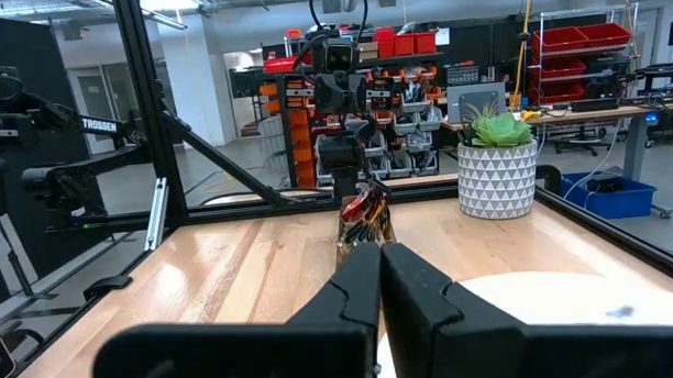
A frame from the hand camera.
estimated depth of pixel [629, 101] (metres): 2.35
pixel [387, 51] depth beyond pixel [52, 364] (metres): 1.76
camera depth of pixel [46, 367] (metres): 0.37
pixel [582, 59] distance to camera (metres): 3.86
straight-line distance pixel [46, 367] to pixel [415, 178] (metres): 0.73
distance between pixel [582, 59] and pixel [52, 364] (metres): 4.90
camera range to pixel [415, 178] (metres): 0.87
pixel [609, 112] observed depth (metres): 2.16
